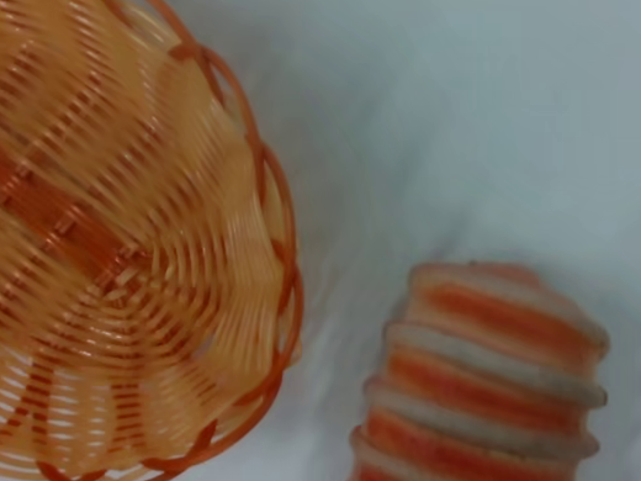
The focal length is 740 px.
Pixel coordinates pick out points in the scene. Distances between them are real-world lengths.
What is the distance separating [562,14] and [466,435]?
127 mm

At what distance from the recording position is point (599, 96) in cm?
22.0

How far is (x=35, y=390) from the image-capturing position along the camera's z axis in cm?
21.9

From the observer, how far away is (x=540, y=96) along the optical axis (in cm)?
22.2

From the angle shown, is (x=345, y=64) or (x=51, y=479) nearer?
(x=51, y=479)

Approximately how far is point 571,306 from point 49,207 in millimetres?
152

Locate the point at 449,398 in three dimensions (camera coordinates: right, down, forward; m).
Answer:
(0.031, 0.039, 0.184)

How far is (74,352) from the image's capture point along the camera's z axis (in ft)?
0.727

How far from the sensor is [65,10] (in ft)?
0.685

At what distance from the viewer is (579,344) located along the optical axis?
18.6 centimetres

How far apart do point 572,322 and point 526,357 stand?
1.5 cm

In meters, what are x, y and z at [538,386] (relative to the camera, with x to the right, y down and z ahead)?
(0.052, 0.035, 0.181)

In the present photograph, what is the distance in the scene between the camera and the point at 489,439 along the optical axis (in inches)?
7.11

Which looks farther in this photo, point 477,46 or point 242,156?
point 477,46

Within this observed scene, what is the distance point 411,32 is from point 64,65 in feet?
0.345

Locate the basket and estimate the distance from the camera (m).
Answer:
[271, 196], 0.193 m

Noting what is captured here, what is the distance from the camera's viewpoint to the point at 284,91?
9.07 inches
